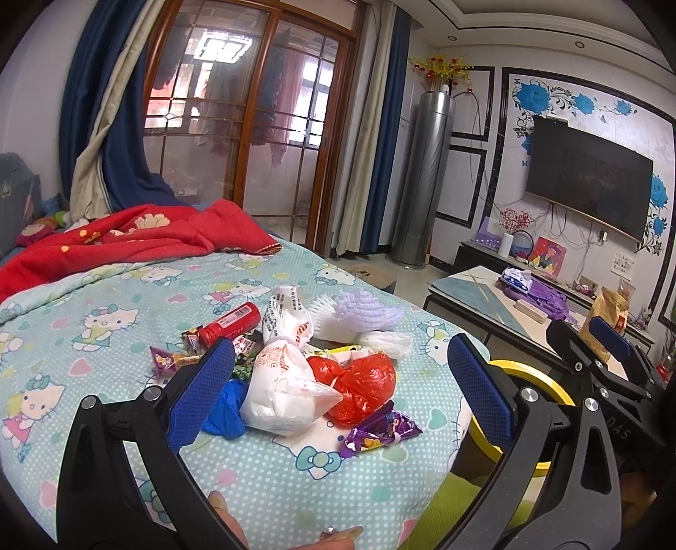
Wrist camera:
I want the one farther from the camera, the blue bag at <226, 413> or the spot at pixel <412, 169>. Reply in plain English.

Of the blue bag at <226, 413> and the spot at pixel <412, 169>, the more distant from the viewpoint is the spot at pixel <412, 169>.

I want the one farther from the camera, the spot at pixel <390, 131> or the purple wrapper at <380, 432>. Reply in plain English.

Of the spot at pixel <390, 131> and the purple wrapper at <380, 432>, the more distant from the viewpoint is the spot at pixel <390, 131>.

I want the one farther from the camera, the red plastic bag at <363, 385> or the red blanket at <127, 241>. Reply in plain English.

Of the red plastic bag at <363, 385> and the red blanket at <127, 241>, the more distant from the viewpoint is the red blanket.

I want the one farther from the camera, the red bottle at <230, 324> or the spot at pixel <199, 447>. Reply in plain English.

Of the red bottle at <230, 324> and the spot at pixel <199, 447>, the more distant from the viewpoint is the red bottle at <230, 324>.

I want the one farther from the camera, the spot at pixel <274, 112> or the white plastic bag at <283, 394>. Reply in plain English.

Of the spot at pixel <274, 112> and the white plastic bag at <283, 394>, the more distant from the viewpoint is the spot at pixel <274, 112>.

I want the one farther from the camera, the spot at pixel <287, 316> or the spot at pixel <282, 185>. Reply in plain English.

Of the spot at pixel <287, 316> and the spot at pixel <282, 185>, the more distant from the viewpoint is the spot at pixel <282, 185>.

